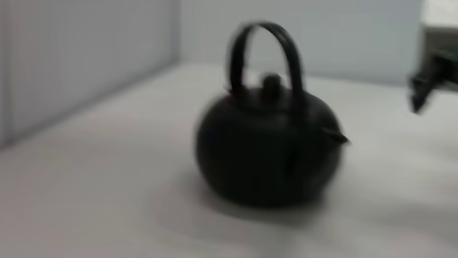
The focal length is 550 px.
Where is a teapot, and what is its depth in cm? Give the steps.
Location: (270, 140)
Endpoints: (244, 205), (300, 67)
Apparent size = sqrt((300 - 244)^2 + (205 - 67)^2) = 149 px
Real size ≈ 12.1 cm
Depth = focal length * real size / apparent size = 550 * 12.1 / 149 = 44.7 cm
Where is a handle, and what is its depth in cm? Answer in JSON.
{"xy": [238, 50], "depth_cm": 45.4}
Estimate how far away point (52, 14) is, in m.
0.66
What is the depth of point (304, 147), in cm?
43.7
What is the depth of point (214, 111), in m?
0.45
